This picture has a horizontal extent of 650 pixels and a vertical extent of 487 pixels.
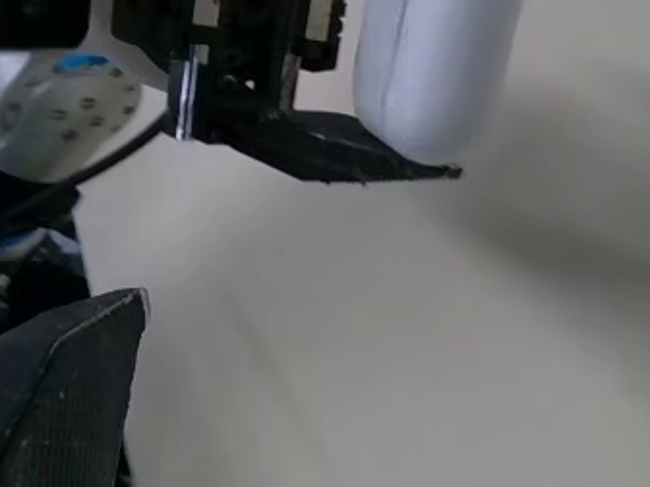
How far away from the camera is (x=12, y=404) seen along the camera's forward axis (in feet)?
0.220

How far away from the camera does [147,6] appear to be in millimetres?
194

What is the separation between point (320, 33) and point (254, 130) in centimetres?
3.5

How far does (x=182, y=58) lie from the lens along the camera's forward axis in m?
0.194

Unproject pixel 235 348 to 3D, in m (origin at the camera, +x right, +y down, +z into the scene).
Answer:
(-0.043, 0.049, 0.360)

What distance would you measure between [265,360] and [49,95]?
14.5cm

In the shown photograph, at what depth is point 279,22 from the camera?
0.201 m

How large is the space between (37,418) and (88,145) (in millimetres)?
290

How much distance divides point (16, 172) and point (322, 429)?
0.572 ft

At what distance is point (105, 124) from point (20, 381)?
0.283 meters

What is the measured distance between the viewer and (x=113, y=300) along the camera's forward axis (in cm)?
9.6

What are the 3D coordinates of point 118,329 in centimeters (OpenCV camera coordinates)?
(-2.5, 1.0, 9.3)

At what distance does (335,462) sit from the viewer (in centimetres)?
28.9

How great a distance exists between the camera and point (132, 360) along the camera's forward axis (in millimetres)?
98

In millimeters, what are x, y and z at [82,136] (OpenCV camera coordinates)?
(-107, -47, 334)

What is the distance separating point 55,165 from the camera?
1.122 feet

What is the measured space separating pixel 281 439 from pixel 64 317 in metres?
0.238

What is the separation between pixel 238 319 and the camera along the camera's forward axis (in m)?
0.368
